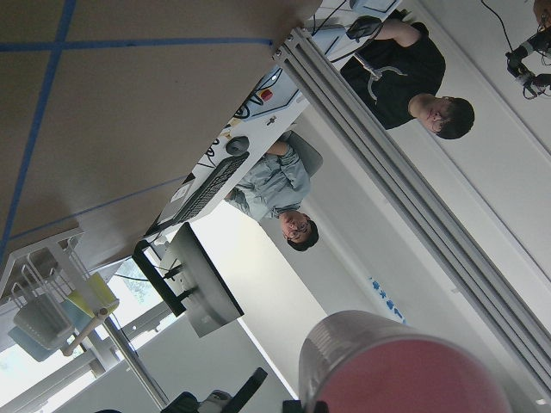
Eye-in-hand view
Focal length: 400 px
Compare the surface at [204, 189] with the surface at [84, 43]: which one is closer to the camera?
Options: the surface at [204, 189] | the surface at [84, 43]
the surface at [84, 43]

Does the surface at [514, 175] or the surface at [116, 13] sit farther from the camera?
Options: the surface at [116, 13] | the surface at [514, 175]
the surface at [514, 175]

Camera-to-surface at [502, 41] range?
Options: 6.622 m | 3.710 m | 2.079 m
2.079 m

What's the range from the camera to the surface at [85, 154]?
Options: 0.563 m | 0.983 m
0.563 m

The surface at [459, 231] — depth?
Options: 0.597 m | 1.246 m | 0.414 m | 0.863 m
0.597 m

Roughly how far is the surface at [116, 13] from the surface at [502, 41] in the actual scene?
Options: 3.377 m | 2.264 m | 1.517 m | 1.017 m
2.264 m

